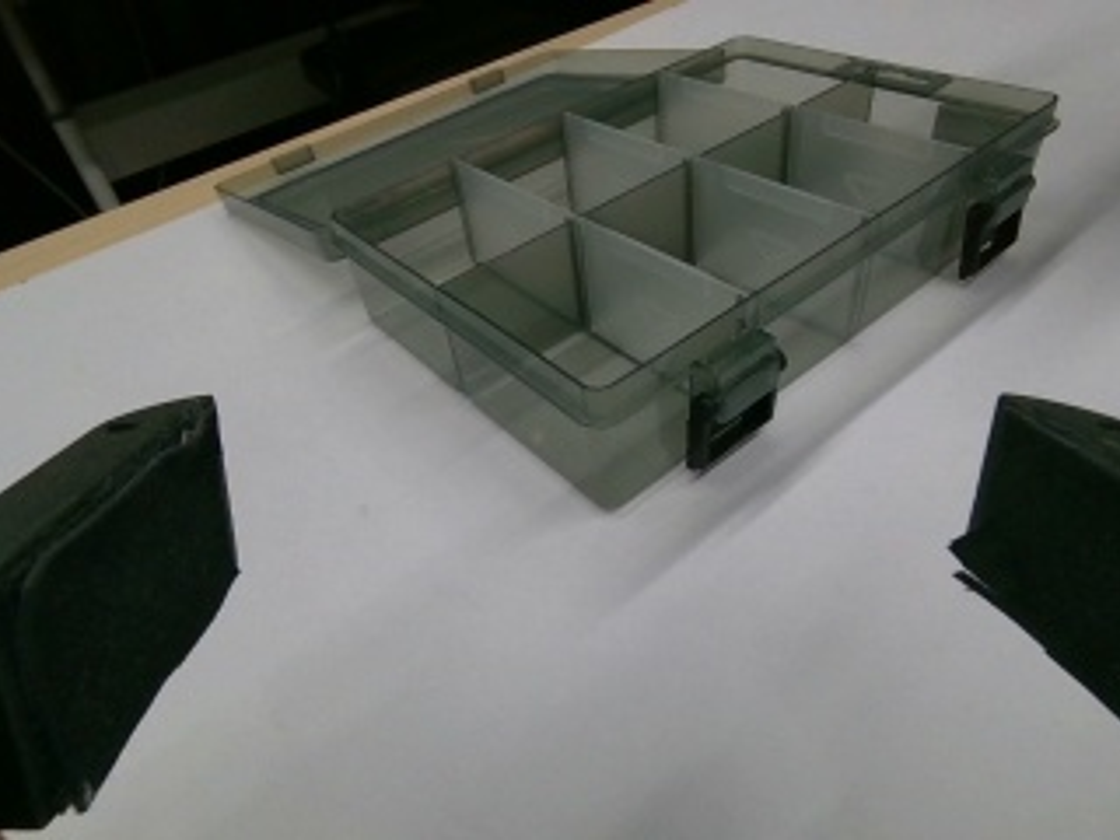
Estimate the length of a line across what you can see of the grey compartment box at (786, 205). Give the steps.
True span: about 21.1 cm
Endpoints: (410, 349), (1055, 104)
Span in pixels = sqrt((1055 - 410)^2 + (349 - 104)^2) = 690 px
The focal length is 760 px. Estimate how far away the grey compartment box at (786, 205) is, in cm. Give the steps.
Depth = focal length * true span / span in pixels = 760 * 21.1 / 690 = 23.2 cm
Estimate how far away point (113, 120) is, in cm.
140.6
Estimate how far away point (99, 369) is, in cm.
26.7
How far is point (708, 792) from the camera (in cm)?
13.8
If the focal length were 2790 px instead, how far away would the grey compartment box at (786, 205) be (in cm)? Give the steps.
Depth = focal length * true span / span in pixels = 2790 * 21.1 / 690 = 85.3 cm
